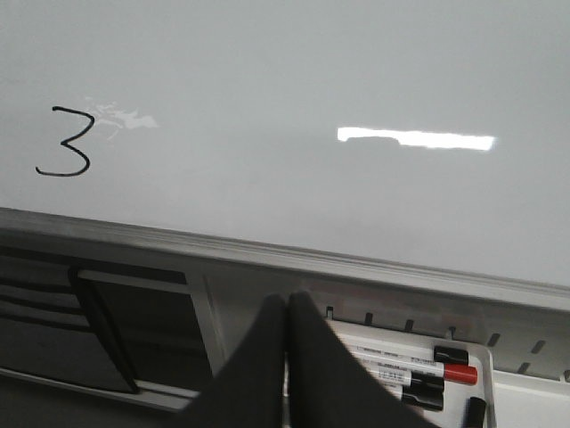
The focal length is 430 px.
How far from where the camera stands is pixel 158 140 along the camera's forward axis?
1.156 ft

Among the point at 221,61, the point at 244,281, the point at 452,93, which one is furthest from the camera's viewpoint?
the point at 244,281

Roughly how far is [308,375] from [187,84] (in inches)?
11.88

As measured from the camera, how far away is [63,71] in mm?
361

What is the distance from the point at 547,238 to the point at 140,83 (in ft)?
1.062

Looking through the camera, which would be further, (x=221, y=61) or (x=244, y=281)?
(x=244, y=281)

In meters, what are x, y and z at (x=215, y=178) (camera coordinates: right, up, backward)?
(-0.058, 0.021, -0.348)

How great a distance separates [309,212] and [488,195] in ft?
0.421

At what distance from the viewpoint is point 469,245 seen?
319 millimetres

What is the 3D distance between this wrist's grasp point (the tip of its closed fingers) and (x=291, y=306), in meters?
0.016

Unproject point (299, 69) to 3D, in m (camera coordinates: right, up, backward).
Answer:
(0.008, 0.099, -0.320)

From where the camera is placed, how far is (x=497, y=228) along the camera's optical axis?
31.3 cm

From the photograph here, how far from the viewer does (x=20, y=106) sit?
1.227ft

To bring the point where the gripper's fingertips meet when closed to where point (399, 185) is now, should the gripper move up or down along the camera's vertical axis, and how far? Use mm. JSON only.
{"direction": "up", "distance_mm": 46}

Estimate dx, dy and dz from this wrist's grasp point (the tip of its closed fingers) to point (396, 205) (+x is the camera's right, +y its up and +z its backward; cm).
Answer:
(7.9, 3.1, -20.6)

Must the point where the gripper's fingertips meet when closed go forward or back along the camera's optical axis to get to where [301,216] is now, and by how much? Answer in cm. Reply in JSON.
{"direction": "forward", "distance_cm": 22.2}

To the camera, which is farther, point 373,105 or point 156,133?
point 156,133

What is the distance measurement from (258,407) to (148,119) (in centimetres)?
32.1

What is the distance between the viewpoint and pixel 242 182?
344 mm

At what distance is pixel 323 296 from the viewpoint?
16.84 inches

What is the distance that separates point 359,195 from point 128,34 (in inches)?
8.59

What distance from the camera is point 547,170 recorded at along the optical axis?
0.980 feet

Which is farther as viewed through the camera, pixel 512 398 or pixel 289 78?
pixel 512 398

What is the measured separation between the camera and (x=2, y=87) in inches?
14.77

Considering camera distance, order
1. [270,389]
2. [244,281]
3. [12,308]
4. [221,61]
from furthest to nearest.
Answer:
[12,308], [244,281], [221,61], [270,389]

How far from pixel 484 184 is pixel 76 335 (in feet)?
1.688

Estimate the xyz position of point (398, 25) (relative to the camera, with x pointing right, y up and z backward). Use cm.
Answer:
(7.5, 12.2, -30.0)
